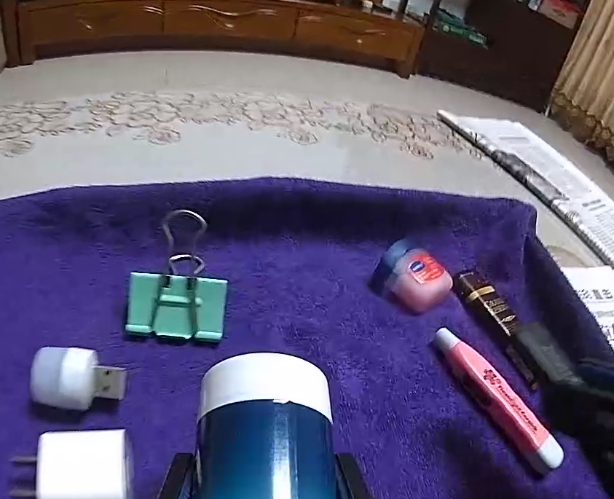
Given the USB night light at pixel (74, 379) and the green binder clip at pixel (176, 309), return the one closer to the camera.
USB night light

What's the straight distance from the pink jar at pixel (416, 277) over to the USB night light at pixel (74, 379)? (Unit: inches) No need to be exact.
6

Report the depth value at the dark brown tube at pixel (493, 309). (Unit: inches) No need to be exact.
9

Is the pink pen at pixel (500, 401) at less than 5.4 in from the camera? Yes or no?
No.

